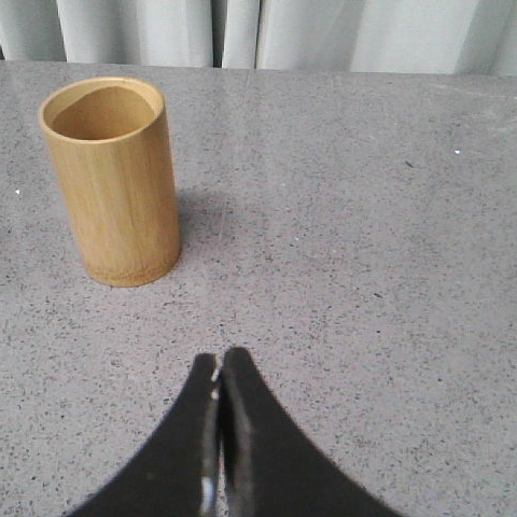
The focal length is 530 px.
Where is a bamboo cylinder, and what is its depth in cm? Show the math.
Position in the image: (103, 124)
Opposite edges: (97, 77), (124, 286)
Apparent size = sqrt((124 - 97)**2 + (286 - 77)**2) = 211 px
Real size ~ 14.6 cm
Distance = focal length * real size / apparent size = 530 * 14.6 / 211 = 36.7 cm
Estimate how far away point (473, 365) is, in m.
0.341
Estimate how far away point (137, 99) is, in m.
0.359
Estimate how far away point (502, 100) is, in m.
0.578
